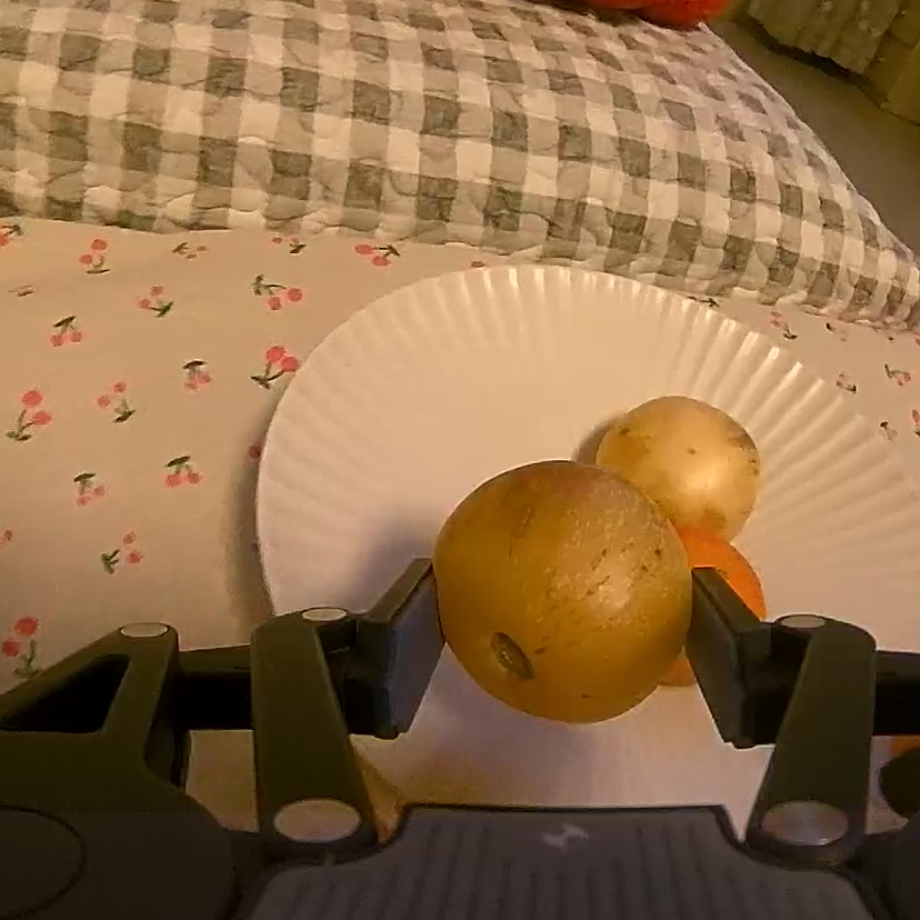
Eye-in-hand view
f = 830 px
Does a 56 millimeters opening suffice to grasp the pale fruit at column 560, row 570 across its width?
Yep.

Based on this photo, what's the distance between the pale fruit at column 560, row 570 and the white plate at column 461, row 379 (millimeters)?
134 millimeters.

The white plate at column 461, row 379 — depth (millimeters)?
253 millimeters.

